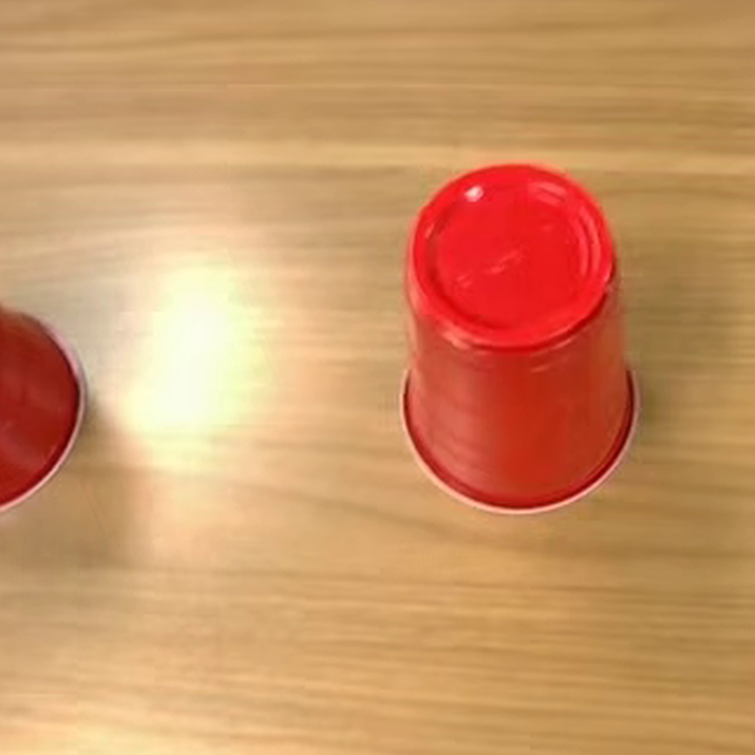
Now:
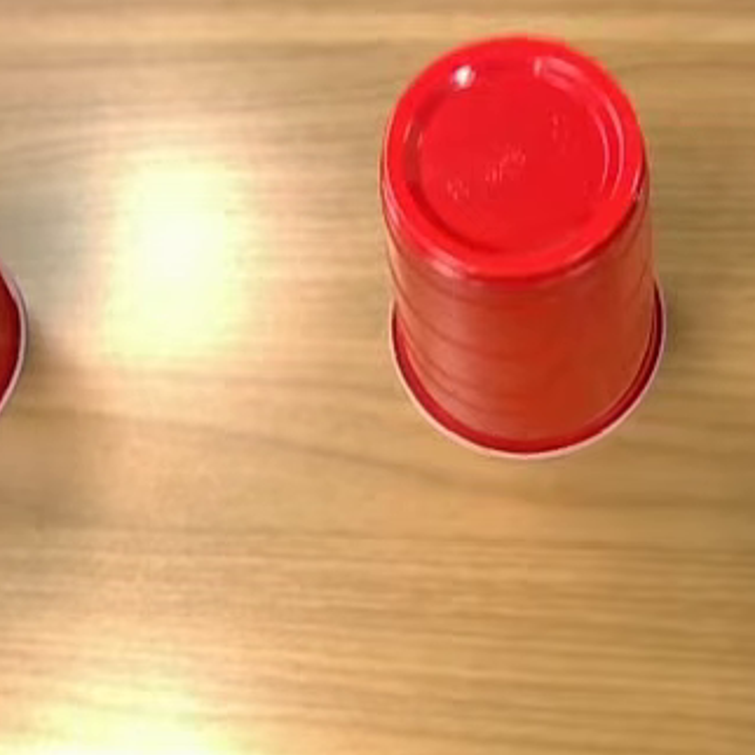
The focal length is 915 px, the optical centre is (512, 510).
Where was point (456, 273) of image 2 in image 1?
[463, 343]
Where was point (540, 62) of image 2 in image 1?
[534, 184]
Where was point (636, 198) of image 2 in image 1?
[608, 289]
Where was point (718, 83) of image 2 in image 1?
[681, 205]
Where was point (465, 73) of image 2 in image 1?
[475, 191]
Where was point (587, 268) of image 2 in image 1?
[570, 341]
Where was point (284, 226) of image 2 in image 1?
[312, 315]
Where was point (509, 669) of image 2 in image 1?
[500, 696]
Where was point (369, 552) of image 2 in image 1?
[378, 593]
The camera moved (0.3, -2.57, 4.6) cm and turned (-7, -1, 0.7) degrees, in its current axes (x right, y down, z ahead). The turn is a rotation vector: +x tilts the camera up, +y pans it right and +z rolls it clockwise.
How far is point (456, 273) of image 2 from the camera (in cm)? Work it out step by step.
In image 1: (463, 343)
Lens distortion: small
With the camera's turn undone = (463, 343) rotated by (7, 1, -0.7) degrees = (475, 225)
Parallax in y = 225 - 273 = -48 px
Pixels from centre = 225 - 510 = -285 px
Depth = (focal length · move down - pixels from centre · move ahead) / parallax = (915 · (-2.57) - (-285) · 4.6) / (-48) = (-2351.55 - (-1311)) / (-48) = -1040.55 / (-48) = 21.7 cm
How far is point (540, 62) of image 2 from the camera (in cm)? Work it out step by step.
In image 1: (534, 184)
Lens distortion: small
With the camera's turn undone = (534, 184) rotated by (7, 1, -0.7) degrees = (547, 51)
Parallax in y = 51 - 62 = -11 px
Pixels from centre = 51 - 510 = -459 px
Depth = (focal length · move down - pixels from centre · move ahead) / parallax = (915 · (-2.57) - (-459) · 4.6) / (-11) = (-2351.55 - (-2111.4)) / (-11) = -240.15 / (-11) = 21.8 cm
